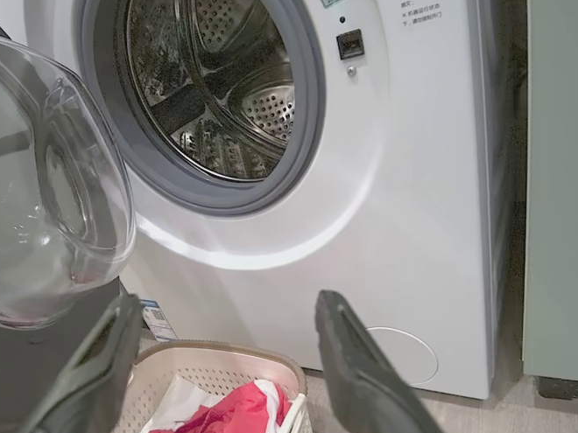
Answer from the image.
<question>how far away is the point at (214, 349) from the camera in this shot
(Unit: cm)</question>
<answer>60.4 cm</answer>
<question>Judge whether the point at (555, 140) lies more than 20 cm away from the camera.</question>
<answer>yes</answer>
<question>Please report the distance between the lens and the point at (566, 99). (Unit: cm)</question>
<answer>36.0 cm</answer>
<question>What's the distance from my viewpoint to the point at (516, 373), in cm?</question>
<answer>62.7 cm</answer>
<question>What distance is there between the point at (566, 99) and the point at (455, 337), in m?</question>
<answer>0.289 m</answer>
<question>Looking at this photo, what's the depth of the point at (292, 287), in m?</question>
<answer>0.590 m</answer>
